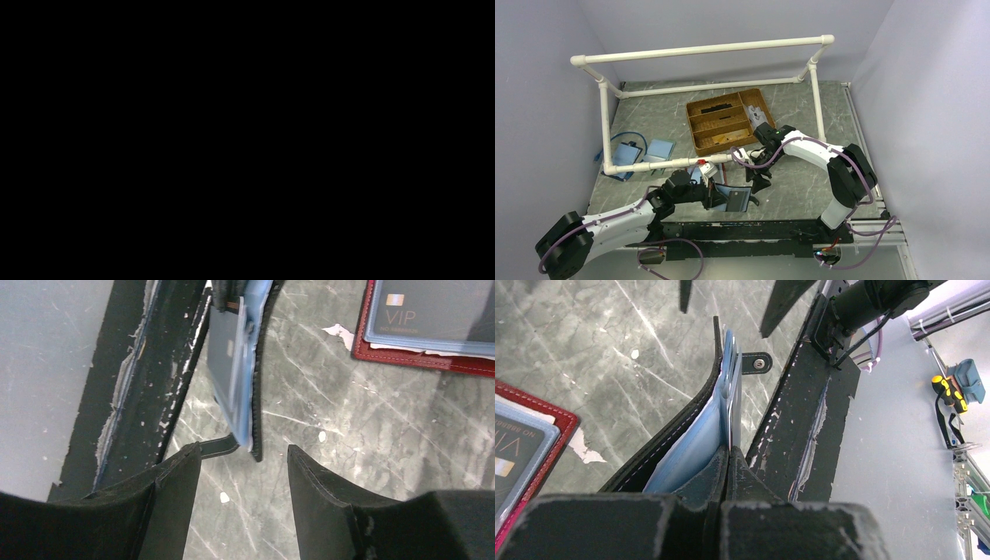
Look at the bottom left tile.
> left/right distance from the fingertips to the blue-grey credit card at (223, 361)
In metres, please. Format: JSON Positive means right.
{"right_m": -0.011}
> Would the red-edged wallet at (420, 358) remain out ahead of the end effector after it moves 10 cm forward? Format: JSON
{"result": false}
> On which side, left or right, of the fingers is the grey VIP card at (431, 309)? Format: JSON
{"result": "right"}
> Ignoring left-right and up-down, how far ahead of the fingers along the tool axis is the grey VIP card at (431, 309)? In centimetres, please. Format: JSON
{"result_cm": 9.4}
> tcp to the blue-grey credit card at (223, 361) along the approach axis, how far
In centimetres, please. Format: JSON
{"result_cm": 4.0}
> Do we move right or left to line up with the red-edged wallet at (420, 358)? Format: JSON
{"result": "right"}
